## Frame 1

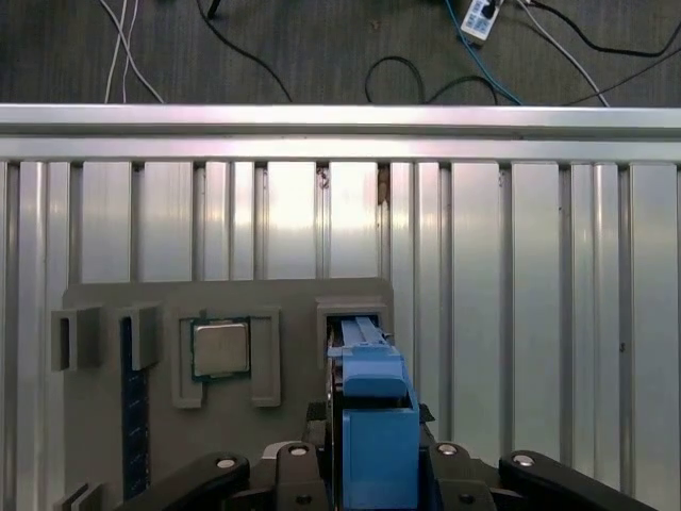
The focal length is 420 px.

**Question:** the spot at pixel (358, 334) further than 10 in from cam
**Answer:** Nope

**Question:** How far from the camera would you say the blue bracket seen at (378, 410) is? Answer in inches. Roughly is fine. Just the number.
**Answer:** 5

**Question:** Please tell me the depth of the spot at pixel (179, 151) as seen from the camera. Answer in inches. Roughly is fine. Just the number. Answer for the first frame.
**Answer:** 11

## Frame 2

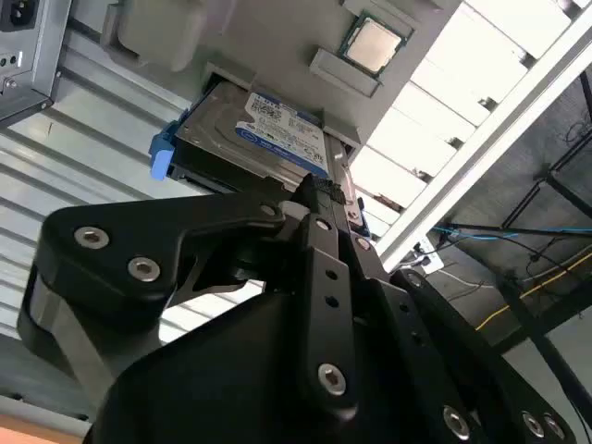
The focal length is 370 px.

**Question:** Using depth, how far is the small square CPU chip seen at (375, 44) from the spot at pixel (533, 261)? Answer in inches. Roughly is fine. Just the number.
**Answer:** 57

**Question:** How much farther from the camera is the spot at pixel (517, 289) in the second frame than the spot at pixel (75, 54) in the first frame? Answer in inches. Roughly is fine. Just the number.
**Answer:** 13

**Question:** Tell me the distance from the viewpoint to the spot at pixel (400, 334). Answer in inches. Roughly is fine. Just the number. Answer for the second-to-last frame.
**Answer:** 11

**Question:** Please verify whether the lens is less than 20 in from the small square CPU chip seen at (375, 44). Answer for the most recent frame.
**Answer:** Yep

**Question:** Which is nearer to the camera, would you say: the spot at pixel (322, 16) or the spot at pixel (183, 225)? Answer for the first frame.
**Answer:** spot at pixel (183, 225)

